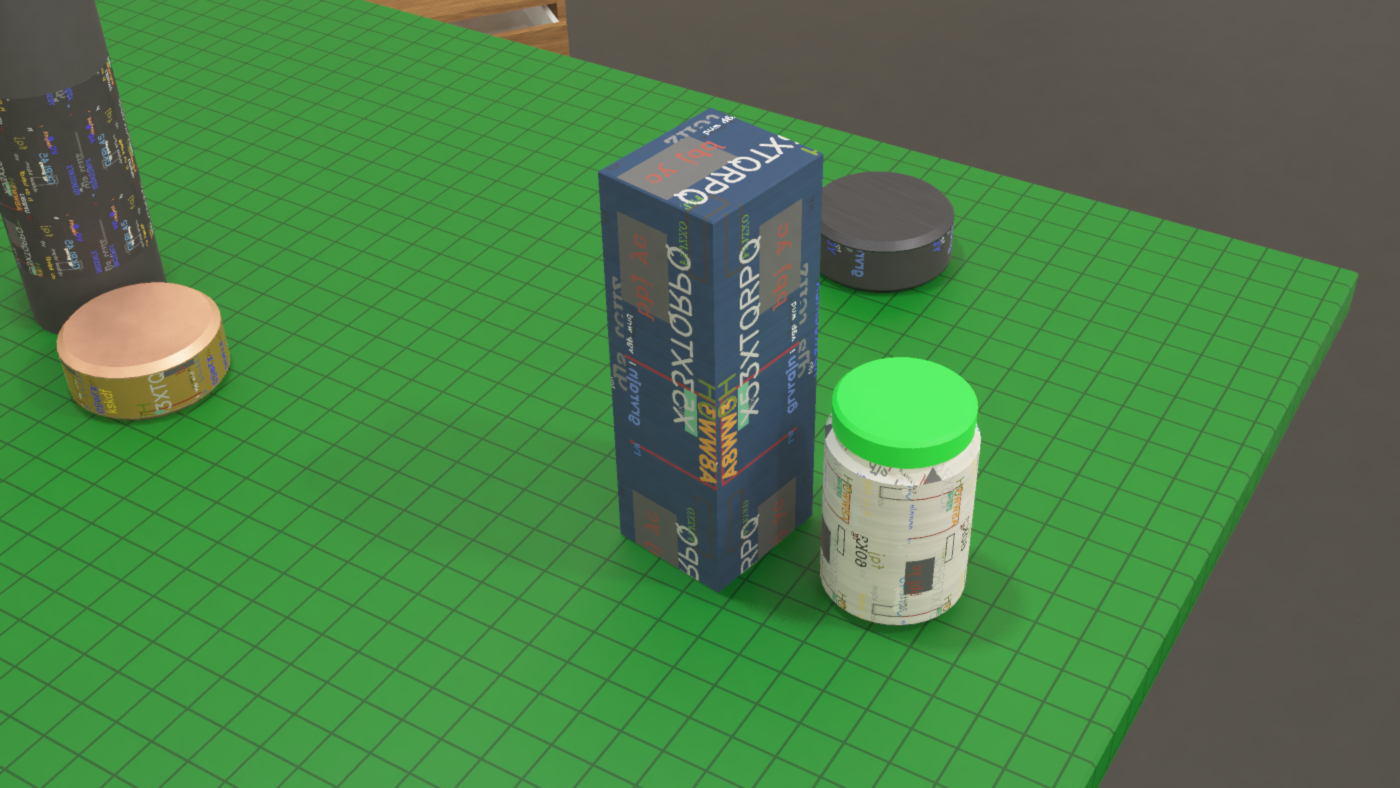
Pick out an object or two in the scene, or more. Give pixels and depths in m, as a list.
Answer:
- jar (898, 490): 0.712 m

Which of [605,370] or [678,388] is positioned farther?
[605,370]

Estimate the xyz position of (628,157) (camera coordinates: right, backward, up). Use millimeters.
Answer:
(-30, -702, 98)

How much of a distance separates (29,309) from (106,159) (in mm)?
126

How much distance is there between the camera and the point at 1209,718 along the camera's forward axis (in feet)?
6.185

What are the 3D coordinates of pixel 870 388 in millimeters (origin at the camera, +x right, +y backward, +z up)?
(73, -729, 2)

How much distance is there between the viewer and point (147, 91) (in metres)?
1.185

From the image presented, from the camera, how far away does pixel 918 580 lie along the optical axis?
74.5cm

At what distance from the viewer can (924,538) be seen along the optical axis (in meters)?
0.730

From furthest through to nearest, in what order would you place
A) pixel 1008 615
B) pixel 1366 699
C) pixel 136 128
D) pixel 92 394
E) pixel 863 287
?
pixel 1366 699
pixel 136 128
pixel 863 287
pixel 92 394
pixel 1008 615

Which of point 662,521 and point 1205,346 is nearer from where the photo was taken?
point 662,521

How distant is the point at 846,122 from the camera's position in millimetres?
2955

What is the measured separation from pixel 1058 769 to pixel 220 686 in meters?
0.363

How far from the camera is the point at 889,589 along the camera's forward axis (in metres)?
0.748

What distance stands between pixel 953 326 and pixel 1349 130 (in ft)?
7.278

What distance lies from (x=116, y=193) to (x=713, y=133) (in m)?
0.380

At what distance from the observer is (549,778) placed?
2.309 feet

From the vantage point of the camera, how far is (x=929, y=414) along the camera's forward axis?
2.345 feet
